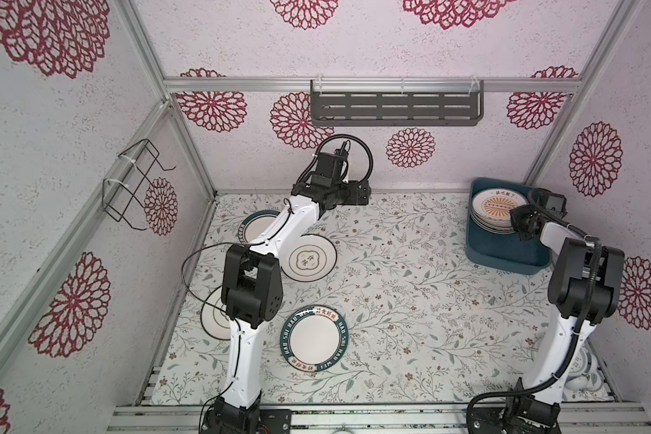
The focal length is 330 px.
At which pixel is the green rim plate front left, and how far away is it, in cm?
(313, 348), 86.8 cm
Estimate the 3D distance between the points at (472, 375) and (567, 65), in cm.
88.8
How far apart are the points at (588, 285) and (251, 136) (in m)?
0.995
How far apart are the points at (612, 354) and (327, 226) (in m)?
0.886
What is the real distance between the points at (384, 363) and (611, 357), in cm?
60.0
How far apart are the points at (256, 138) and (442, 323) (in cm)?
82.4
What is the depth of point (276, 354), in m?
0.864
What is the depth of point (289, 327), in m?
0.902
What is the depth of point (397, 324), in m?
0.918
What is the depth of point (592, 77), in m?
0.924
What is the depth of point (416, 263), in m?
1.046
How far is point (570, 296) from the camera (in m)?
0.586
